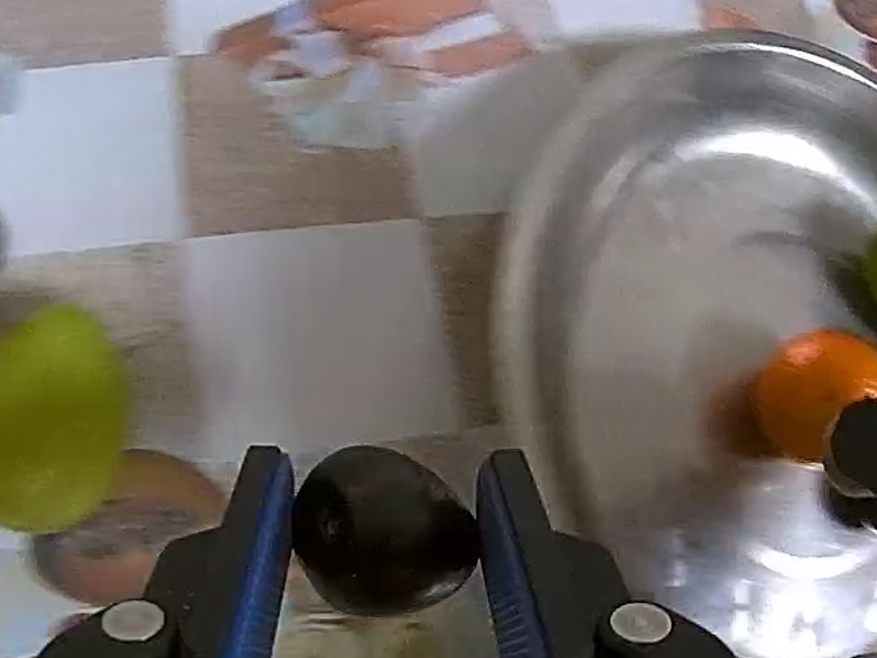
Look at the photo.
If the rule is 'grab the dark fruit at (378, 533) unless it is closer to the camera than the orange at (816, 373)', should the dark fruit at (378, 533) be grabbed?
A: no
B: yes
A
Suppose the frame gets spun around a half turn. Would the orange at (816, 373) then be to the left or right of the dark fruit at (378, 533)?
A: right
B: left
B
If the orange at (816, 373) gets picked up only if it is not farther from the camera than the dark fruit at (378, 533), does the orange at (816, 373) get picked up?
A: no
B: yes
A
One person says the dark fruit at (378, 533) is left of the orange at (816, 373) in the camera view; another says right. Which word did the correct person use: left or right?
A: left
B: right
A
